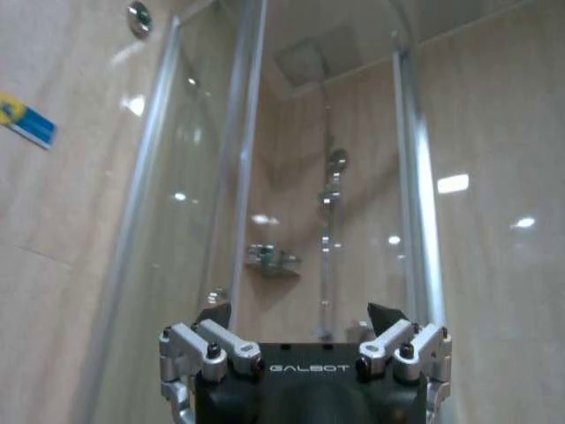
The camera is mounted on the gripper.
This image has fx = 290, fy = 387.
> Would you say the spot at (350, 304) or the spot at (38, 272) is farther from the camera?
I'd go with the spot at (350, 304).
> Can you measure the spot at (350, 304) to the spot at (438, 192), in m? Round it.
Close to 0.6 meters.
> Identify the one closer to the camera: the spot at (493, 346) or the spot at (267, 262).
The spot at (493, 346) is closest.
